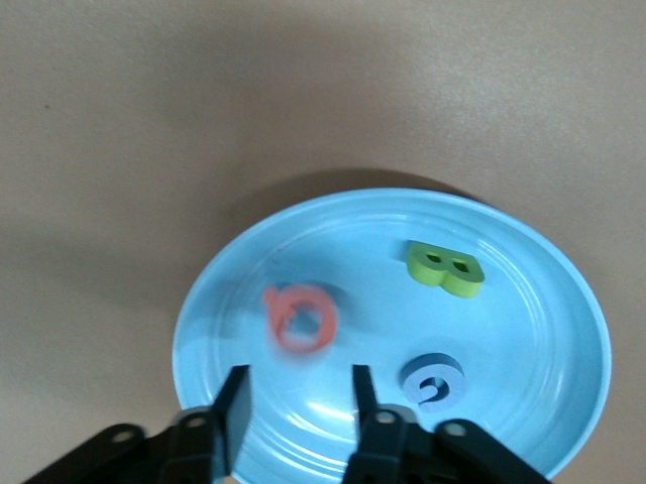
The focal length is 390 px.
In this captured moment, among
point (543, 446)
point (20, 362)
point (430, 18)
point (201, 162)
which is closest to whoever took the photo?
point (430, 18)

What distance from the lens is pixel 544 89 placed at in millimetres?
148

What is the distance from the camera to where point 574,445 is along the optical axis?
7.14 inches

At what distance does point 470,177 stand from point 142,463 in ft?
0.50

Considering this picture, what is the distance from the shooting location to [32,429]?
0.24 metres

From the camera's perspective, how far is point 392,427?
0.11m

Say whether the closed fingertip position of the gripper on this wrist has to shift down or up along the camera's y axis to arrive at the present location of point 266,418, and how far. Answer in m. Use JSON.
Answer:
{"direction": "down", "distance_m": 0.035}

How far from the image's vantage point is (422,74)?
0.490 feet

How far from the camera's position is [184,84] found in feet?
0.52

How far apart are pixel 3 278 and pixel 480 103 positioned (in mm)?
244

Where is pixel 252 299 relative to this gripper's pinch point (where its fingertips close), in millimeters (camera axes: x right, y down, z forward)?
(-23, -33, 20)

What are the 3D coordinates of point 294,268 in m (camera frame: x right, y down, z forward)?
(-0.014, 0.011, 0.178)

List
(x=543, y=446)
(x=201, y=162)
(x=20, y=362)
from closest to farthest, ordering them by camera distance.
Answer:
(x=201, y=162) → (x=543, y=446) → (x=20, y=362)

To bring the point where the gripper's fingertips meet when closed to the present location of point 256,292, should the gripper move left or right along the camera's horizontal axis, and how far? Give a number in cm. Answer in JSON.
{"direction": "left", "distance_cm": 2.1}

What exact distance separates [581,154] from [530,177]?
2.1 centimetres

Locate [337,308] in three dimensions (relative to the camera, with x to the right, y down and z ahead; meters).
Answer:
(0.006, 0.031, 0.186)

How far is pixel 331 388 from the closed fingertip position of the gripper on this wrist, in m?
0.05

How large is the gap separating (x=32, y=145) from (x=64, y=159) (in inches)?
0.57

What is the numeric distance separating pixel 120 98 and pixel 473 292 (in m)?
0.17

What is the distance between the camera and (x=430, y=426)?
0.689 ft

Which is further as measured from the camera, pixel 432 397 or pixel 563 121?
pixel 432 397

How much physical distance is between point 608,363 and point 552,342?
0.02m

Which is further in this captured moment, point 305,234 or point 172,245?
point 172,245

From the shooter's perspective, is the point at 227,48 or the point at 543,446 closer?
the point at 227,48

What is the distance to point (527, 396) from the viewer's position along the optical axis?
19.0cm

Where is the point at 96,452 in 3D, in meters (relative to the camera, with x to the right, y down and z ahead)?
(-0.059, 0.054, 0.100)

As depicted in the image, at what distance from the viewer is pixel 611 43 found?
141 millimetres
